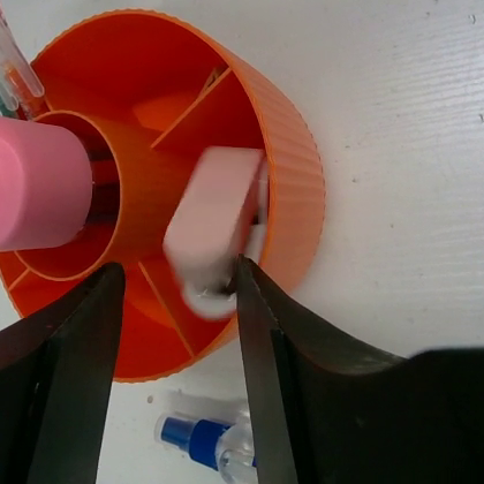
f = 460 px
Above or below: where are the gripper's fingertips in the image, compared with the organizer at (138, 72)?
below

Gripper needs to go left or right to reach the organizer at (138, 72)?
left

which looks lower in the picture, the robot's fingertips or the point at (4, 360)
the point at (4, 360)

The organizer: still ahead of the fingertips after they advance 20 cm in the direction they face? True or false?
false

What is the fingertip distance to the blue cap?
14.3 cm

